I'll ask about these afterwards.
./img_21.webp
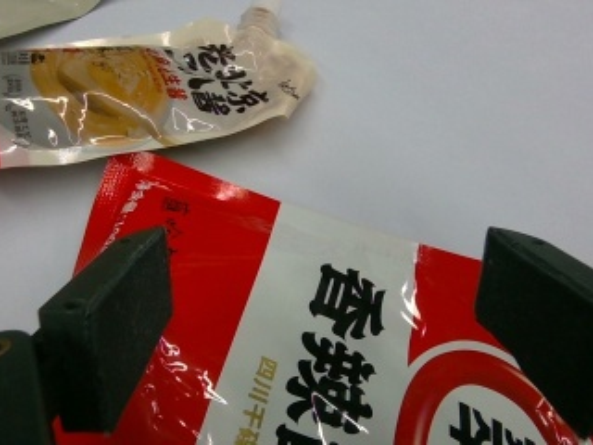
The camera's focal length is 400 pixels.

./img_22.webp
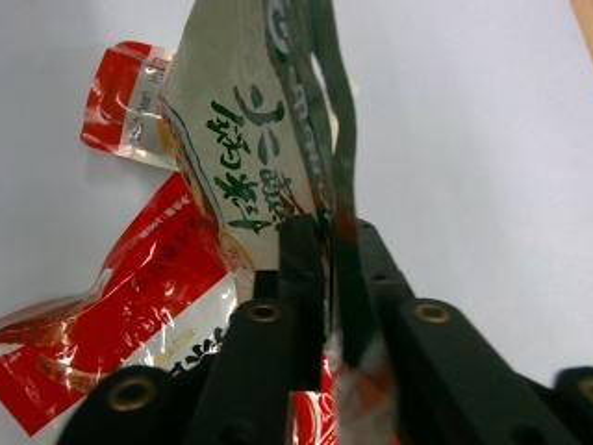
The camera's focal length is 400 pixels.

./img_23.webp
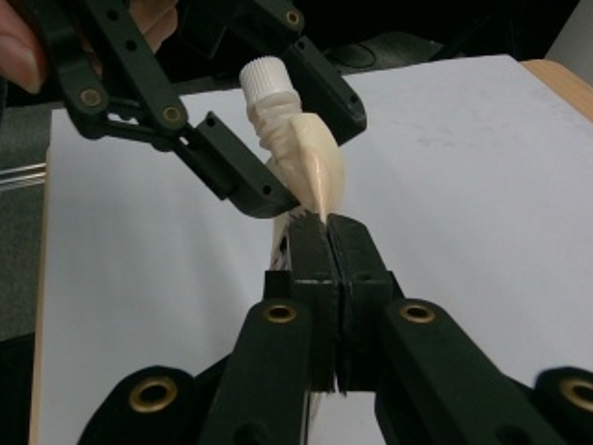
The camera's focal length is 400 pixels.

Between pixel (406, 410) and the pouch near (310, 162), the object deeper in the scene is the pouch near (310, 162).
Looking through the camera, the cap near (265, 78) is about 11.8 centimetres away.
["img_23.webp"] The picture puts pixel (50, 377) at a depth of 22.3 centimetres.
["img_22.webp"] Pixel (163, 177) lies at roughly 25.3 centimetres from the camera.
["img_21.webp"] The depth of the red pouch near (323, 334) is 13.1 centimetres.
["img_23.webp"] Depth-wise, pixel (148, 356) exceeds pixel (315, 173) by 12.3 centimetres.
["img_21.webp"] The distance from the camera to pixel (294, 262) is 14.0 centimetres.
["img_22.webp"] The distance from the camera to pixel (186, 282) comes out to 22.5 centimetres.
